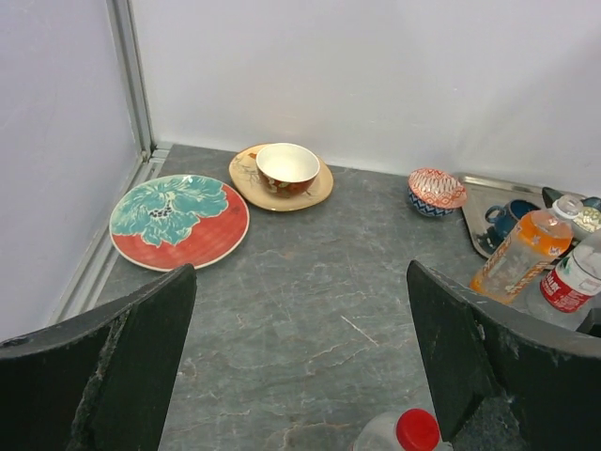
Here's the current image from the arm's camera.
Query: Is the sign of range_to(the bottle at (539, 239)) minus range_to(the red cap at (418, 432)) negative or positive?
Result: Positive
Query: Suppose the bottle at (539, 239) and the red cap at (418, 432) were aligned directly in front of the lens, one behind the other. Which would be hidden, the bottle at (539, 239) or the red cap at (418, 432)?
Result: The bottle
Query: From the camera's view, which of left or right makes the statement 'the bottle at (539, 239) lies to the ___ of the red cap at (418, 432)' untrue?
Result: Left
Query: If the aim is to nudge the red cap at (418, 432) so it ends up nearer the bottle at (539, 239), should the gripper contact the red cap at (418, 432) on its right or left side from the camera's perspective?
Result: Left
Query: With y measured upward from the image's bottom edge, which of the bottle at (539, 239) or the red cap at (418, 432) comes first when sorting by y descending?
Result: The bottle
